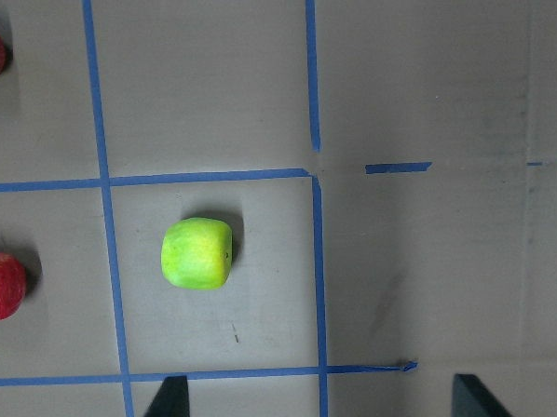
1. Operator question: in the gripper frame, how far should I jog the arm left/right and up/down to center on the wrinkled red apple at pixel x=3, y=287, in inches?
Shift 12.5 in to the left and 1.6 in down.
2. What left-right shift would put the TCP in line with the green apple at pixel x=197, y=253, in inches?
4.1 in to the left or so.
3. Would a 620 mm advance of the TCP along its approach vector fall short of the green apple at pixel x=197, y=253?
Nope
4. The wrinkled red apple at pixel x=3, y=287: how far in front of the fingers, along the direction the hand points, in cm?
Something like 29.6 cm.
